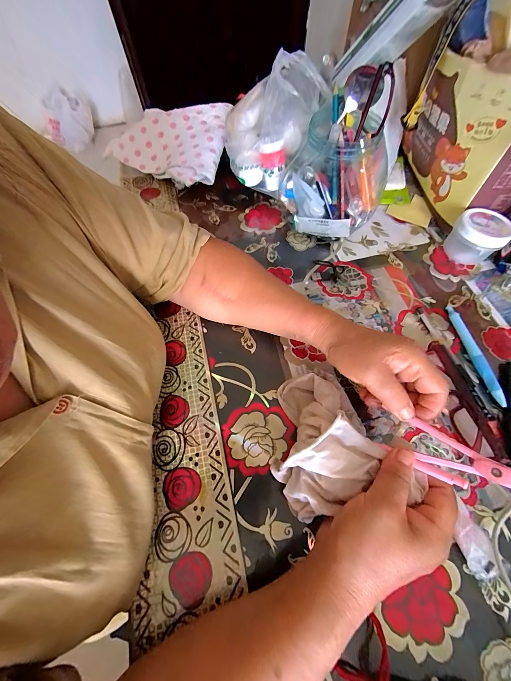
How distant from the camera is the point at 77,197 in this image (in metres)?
0.204

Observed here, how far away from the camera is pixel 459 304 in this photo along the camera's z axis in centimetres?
35.7

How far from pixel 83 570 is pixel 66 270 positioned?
0.676 ft

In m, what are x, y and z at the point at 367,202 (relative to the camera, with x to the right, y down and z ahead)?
(0.148, -0.183, 0.344)

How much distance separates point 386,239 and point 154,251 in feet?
1.141

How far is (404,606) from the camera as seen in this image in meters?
0.220

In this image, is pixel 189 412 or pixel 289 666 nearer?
pixel 289 666

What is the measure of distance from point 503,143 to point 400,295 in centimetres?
20.2

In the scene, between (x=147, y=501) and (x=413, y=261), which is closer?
(x=147, y=501)

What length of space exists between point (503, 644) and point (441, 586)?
0.049 meters

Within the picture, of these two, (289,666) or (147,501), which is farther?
(147,501)

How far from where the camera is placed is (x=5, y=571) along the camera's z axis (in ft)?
0.442

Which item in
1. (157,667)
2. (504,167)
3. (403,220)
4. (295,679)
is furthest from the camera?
(403,220)

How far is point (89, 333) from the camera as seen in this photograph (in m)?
0.200

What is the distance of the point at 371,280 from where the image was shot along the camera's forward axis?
0.379m

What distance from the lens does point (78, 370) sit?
0.187 meters

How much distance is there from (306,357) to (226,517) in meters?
0.189

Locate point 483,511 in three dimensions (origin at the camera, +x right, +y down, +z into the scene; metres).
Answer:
(0.213, 0.159, 0.249)

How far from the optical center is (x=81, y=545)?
174 mm

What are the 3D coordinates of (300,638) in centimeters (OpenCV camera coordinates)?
(2.7, 18.2, 16.3)

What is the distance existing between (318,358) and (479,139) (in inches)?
13.45

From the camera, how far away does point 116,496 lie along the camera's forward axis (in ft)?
0.647

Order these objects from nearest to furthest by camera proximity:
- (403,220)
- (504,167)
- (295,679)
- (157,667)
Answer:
(295,679), (157,667), (504,167), (403,220)
